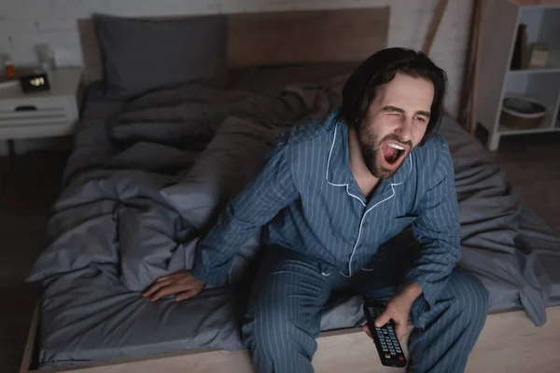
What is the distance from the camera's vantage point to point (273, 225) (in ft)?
4.84

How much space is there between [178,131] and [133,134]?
178 millimetres

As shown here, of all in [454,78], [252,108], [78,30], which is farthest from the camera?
[454,78]

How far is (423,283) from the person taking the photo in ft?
4.37

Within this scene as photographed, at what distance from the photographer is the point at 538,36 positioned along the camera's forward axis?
117 inches

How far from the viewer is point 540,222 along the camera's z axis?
176 cm

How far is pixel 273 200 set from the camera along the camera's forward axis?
1.32 metres

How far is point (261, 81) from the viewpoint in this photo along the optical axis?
257 cm

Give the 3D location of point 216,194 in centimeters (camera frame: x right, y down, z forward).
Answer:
(-19, 2, 154)

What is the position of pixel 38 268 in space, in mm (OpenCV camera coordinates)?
(-668, 226, 1466)

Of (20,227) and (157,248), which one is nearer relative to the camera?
(157,248)

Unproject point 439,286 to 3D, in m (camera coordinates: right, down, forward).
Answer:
(0.40, 0.26, 1.35)

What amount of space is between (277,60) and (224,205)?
144cm

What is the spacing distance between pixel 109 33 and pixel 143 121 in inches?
25.1

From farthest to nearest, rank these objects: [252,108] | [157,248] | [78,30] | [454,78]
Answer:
[454,78] → [78,30] → [252,108] → [157,248]

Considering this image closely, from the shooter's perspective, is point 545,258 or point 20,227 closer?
point 545,258

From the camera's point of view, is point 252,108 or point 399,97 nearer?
point 399,97

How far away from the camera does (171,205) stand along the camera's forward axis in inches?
61.3

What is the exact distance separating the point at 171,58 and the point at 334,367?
1.67 meters

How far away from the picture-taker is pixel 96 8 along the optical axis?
2.57 meters

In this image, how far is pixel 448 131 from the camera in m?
2.17

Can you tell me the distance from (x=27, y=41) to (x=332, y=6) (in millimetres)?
1536

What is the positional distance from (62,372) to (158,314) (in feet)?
0.84
